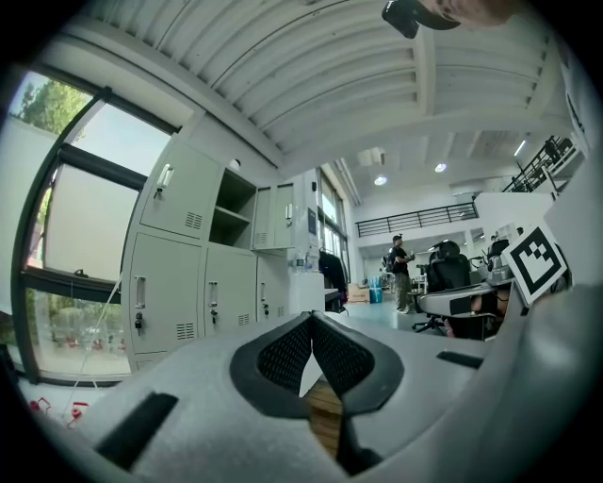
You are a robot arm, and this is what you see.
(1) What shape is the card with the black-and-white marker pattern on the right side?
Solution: Square
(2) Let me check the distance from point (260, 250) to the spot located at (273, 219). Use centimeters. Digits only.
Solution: 20.5
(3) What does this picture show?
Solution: A fisheye view from a gripper with black jaws in a bright, high-ceilinged indoor space, with pale storage units by the windows on the left and a person standing in the background.
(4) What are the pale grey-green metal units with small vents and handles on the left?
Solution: Lockers
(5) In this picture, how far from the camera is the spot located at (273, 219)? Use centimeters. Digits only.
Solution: 81.1
